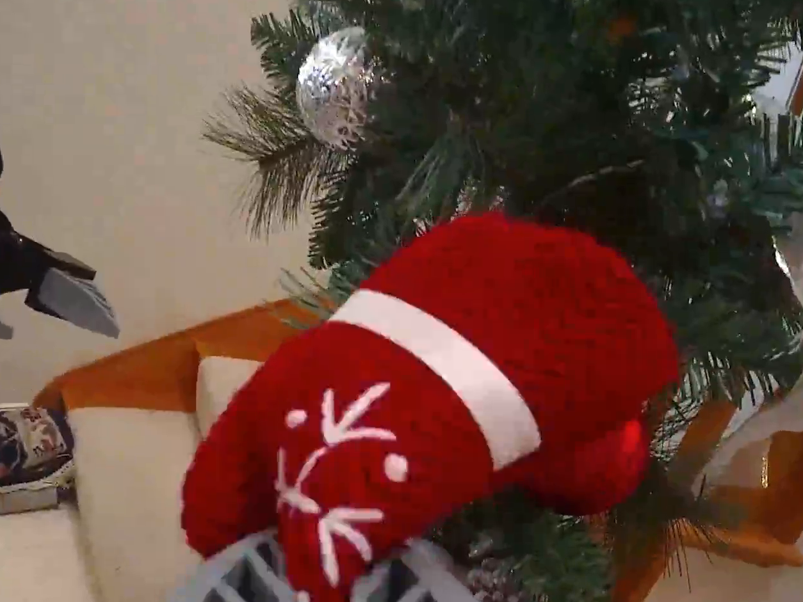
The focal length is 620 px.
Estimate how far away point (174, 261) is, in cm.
172.3
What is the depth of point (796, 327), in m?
0.261
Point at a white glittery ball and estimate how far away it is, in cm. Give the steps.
Pixel: (337, 72)
Opposite edges: (323, 143), (346, 28)
Span in the image = √((346 - 323)² + (143 - 28)²) = 117 px
Physical span ≈ 6.9 cm
Distance from the camera = focal length × physical span / span in the image = 620 × 6.9 / 117 = 36.6 cm
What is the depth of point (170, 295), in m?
1.771
